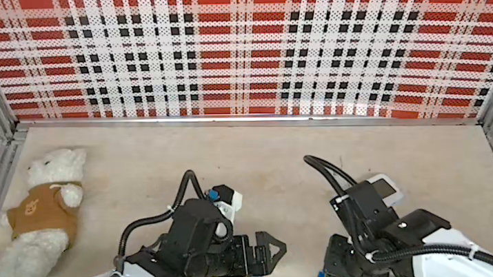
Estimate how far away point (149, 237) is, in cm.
71.7
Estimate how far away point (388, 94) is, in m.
1.237
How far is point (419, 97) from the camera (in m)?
1.249
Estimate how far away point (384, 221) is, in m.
0.684
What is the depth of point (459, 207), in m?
1.089
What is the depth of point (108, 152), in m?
1.192
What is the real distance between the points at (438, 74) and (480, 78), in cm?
9.7
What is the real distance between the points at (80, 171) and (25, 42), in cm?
31.7
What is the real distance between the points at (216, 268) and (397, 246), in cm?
27.5
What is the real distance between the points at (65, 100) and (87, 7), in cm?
27.7
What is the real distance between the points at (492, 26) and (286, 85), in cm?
45.9
